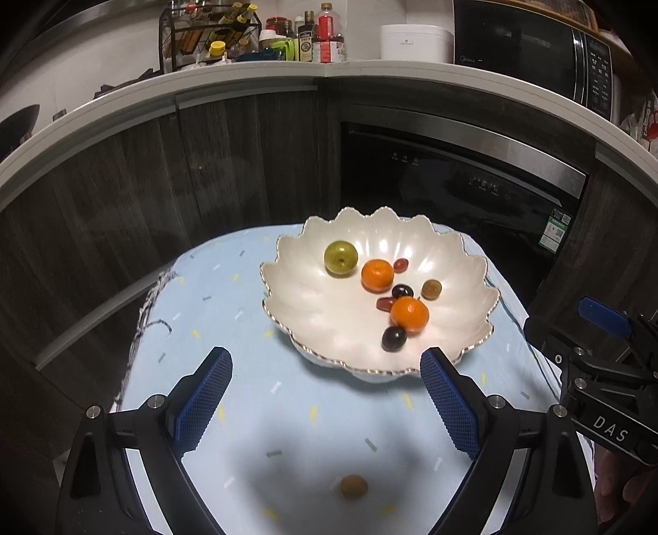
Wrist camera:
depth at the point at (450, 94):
347mm
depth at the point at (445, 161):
445mm
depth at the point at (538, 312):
416mm
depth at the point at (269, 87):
435mm
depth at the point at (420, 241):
370mm
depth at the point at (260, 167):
542mm
